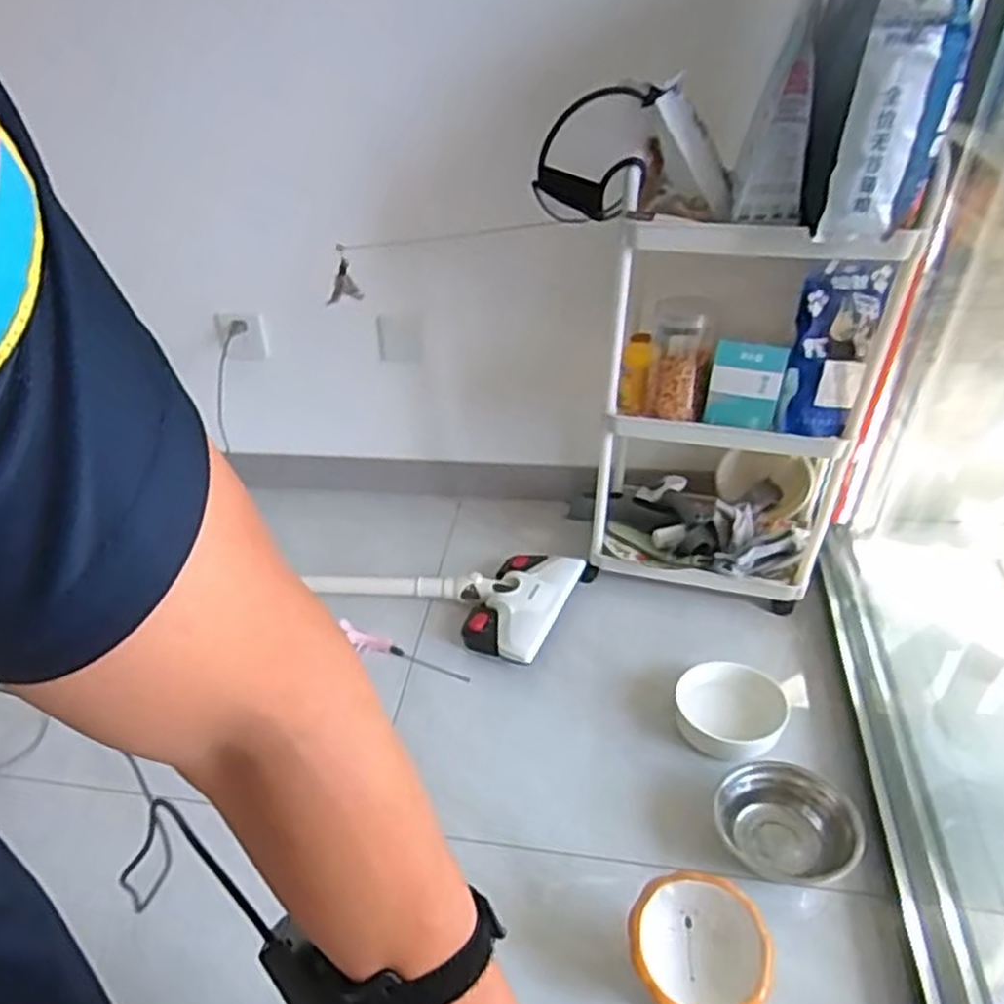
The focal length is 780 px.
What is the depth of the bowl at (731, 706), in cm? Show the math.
Edges: (673, 712), (790, 712)
Physical size ≈ 17.2 cm
Size in the image = 790 − 673 = 117 px
Depth = focal length × physical size / size in the image = 780 × 17.2 / 117 = 114.7 cm
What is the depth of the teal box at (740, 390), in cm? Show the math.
Edges: (753, 342), (737, 429)
Physical size ≈ 12.4 cm
Size in the image = √((753 − 737)² + (429 − 342)²) = 88 px
Depth = focal length × physical size / size in the image = 780 × 12.4 / 88 = 109.9 cm
